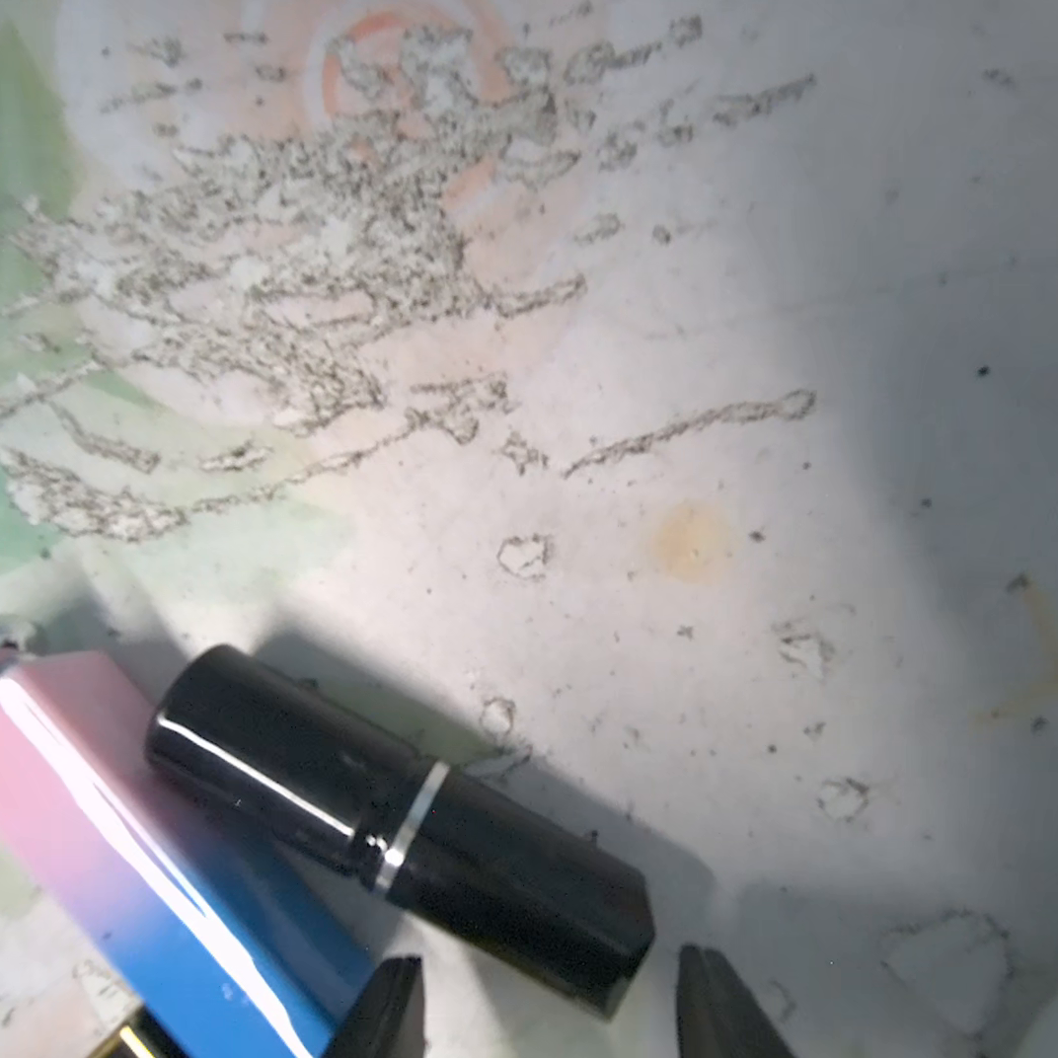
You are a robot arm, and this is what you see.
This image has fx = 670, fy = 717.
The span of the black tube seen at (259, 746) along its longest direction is 7.7 centimeters.
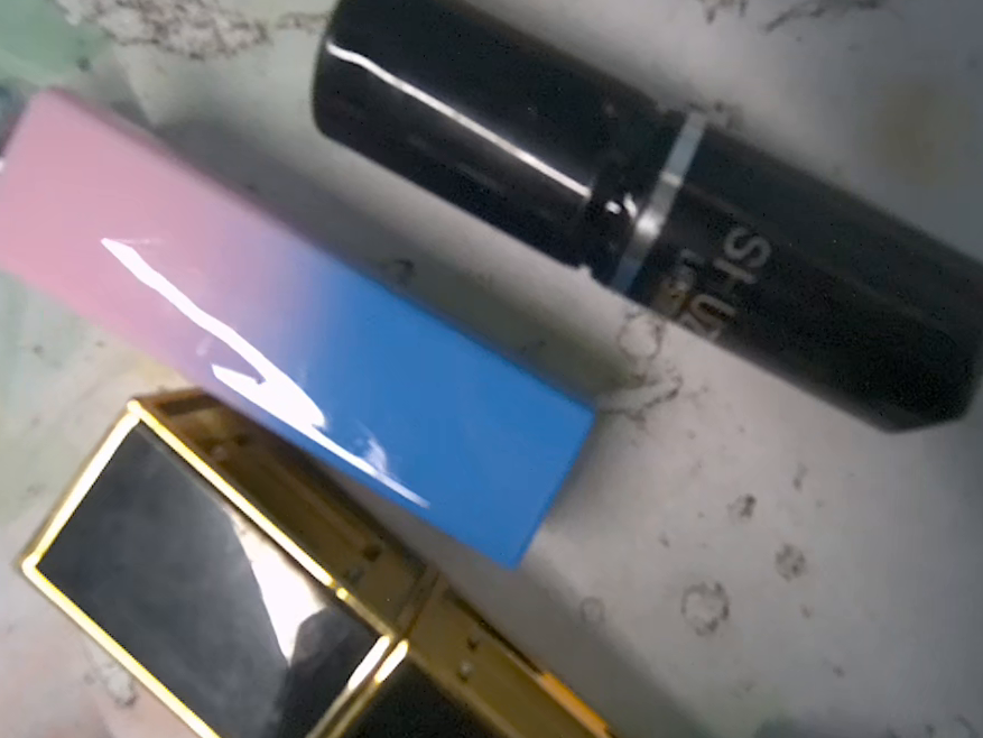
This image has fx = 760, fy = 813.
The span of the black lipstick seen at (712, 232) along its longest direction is 7.6 centimeters.
